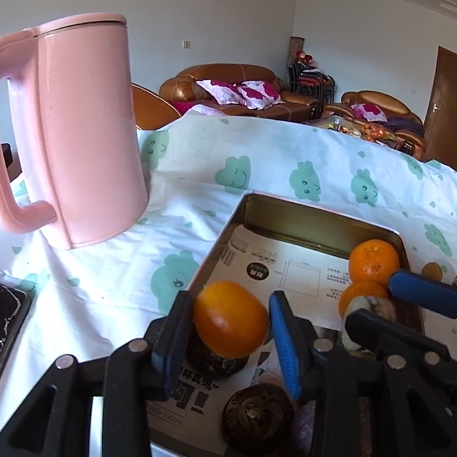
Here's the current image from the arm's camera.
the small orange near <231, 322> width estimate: 3.5 centimeters.
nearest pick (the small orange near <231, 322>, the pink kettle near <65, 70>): The small orange.
